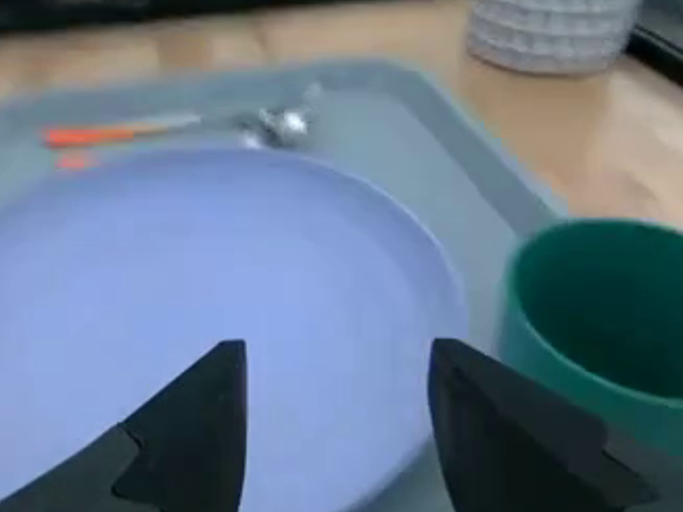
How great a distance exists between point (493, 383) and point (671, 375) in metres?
0.172

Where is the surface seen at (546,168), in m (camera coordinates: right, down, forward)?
(0.130, -0.056, 0.451)

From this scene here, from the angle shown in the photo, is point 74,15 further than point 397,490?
Yes

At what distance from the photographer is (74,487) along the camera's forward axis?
0.059 meters

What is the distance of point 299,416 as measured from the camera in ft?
0.921

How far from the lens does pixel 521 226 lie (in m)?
0.393

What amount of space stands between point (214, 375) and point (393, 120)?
0.423 meters

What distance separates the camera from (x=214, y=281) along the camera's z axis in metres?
0.345

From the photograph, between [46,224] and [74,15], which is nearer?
[46,224]

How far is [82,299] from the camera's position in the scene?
0.327 m

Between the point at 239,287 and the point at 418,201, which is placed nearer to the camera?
the point at 239,287

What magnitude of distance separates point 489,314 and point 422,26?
0.386 m

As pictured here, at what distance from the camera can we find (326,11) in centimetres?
66.9

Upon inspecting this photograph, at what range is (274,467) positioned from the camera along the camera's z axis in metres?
0.261

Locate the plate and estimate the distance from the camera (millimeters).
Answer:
[335, 373], 302 millimeters

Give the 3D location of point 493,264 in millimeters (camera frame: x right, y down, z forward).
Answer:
(80, 4, 371)

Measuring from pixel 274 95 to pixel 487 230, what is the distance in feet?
0.706

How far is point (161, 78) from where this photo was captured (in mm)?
495
